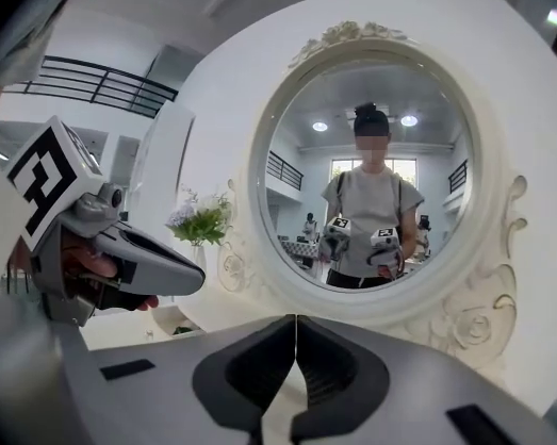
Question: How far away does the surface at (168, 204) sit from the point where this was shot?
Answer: 41.7 in.

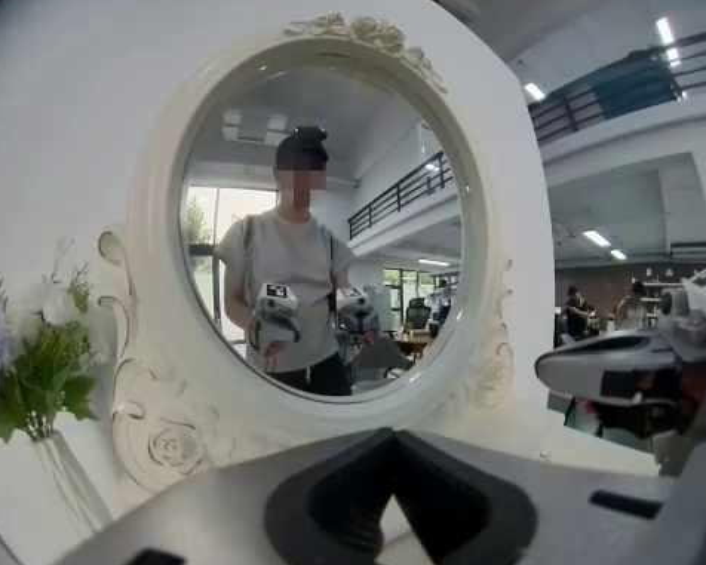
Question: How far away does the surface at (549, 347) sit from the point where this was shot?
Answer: 20.1 in.

